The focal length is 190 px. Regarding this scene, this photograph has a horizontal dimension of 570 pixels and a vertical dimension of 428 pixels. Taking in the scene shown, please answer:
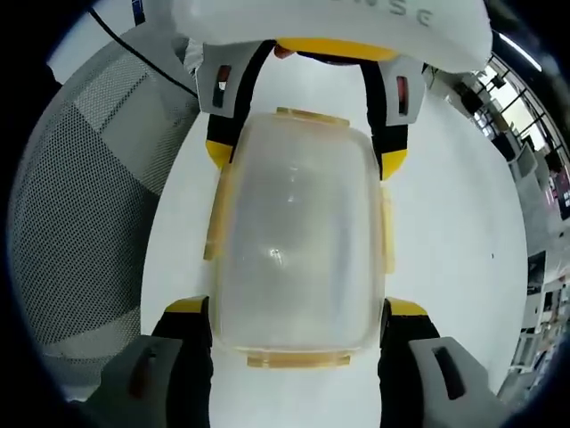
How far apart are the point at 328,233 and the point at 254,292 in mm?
74

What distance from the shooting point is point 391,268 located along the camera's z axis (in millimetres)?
187

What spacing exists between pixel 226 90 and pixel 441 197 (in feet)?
1.05

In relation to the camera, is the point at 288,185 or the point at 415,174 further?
the point at 415,174

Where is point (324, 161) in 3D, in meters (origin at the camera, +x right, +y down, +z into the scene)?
(0.030, -0.049, 0.164)

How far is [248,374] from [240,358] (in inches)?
0.89

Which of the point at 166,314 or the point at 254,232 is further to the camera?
the point at 254,232

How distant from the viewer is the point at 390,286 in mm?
181

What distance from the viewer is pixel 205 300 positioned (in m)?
0.09

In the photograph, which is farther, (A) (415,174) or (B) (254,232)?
(A) (415,174)

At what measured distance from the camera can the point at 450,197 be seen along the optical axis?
9.42 inches

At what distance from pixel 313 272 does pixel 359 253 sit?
42 millimetres

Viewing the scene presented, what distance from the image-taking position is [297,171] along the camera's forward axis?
0.16 m

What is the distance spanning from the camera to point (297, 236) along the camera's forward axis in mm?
147

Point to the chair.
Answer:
(89,223)

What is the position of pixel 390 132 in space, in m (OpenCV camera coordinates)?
(0.058, -0.050, 0.092)

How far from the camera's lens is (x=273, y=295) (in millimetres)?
131

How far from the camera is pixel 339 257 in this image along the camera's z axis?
0.480 feet
